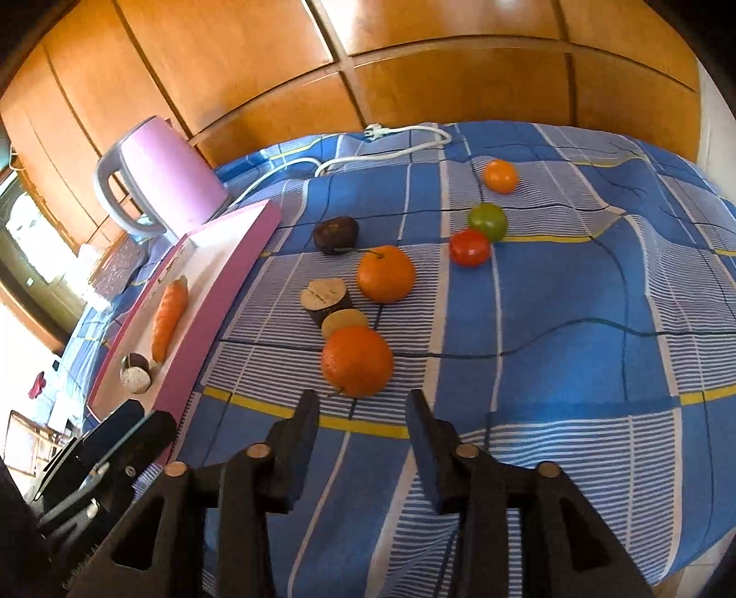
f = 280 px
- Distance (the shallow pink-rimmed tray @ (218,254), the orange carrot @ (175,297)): 4 inches
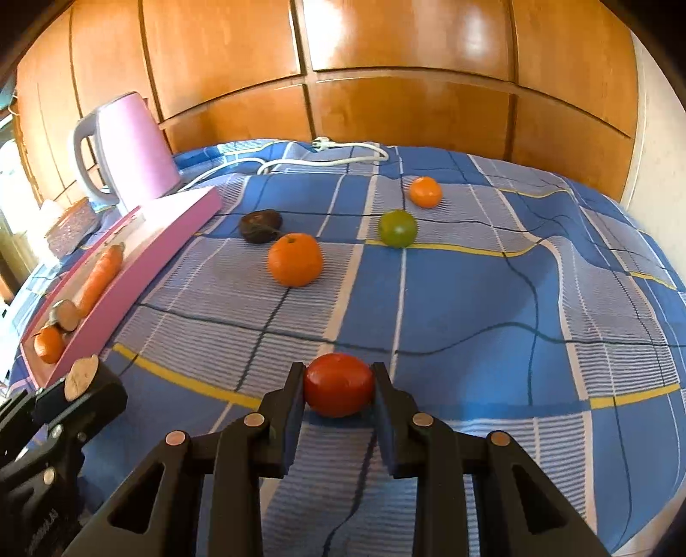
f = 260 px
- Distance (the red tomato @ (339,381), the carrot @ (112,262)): 12 inches
